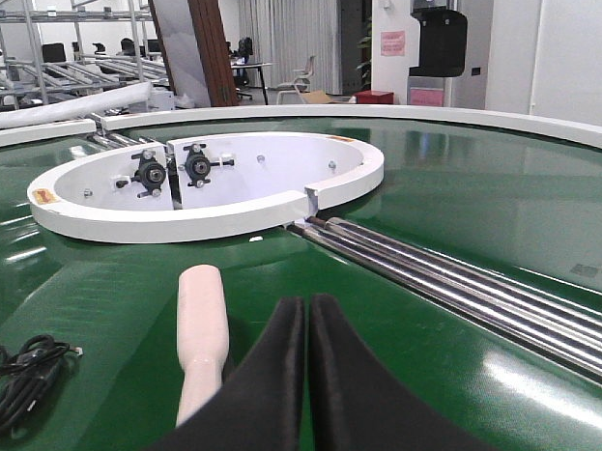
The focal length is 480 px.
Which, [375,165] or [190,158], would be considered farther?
[190,158]

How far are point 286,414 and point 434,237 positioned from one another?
0.599 meters

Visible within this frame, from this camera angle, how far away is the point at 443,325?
17.41 inches

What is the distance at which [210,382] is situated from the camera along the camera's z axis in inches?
11.14

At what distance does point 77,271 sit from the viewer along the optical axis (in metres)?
0.578

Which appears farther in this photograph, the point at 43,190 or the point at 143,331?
the point at 43,190

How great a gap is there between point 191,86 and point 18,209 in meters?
1.518

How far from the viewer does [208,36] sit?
6.479ft

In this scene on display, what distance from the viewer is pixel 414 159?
1041mm

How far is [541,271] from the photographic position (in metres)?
0.538

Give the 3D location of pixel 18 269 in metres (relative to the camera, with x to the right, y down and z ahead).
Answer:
(-0.344, 0.054, 0.592)

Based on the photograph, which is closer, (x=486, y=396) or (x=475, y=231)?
(x=486, y=396)

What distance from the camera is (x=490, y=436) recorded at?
0.323 meters

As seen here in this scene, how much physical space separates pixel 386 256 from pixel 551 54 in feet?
10.457

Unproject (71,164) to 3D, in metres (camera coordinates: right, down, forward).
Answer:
(-0.446, -0.119, 0.933)

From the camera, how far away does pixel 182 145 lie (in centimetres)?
111.9

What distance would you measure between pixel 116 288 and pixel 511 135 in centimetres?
103.8

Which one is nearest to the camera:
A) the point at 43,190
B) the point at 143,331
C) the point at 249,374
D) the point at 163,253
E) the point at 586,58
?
the point at 249,374

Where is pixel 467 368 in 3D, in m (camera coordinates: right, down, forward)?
(0.132, 0.114, 0.387)

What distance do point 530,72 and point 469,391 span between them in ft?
11.286

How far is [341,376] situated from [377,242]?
1.811 ft

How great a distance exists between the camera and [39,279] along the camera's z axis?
1.860ft

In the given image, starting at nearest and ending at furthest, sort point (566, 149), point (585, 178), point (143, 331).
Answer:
point (143, 331) < point (585, 178) < point (566, 149)
